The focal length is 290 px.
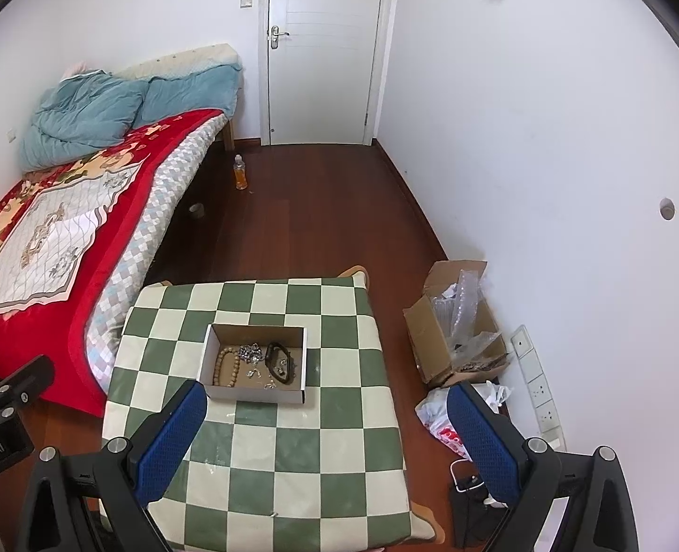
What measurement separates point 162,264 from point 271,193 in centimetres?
77.5

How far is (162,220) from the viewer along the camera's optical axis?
823 millimetres

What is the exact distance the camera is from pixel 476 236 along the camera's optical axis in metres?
1.057

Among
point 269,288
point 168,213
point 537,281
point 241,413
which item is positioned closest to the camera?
point 241,413

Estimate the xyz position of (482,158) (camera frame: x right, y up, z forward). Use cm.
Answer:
(54.9, 46.3, 95.6)

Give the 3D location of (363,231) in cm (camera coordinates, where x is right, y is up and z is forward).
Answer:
(12.4, 23.4, 150.4)

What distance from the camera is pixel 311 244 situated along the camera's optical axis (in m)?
1.399

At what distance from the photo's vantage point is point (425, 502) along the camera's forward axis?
0.665 meters

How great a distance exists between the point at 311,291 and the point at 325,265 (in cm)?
67.7

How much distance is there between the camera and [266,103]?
1.925 m

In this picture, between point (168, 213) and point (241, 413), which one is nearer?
point (241, 413)

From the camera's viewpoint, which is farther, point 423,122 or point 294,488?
point 423,122

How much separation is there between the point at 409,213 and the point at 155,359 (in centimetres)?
151.8

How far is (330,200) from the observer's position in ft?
5.512

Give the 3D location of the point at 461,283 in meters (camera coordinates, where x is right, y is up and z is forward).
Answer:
(0.443, -0.019, 0.984)

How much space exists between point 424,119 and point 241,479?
1696 mm

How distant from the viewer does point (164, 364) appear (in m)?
0.479

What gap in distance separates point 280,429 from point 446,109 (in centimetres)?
141.6

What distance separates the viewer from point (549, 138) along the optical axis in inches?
23.64

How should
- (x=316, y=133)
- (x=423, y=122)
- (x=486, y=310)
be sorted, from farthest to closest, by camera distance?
1. (x=316, y=133)
2. (x=423, y=122)
3. (x=486, y=310)

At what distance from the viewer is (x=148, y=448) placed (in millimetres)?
58

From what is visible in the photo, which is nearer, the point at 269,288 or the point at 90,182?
the point at 269,288

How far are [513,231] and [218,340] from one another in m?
0.918
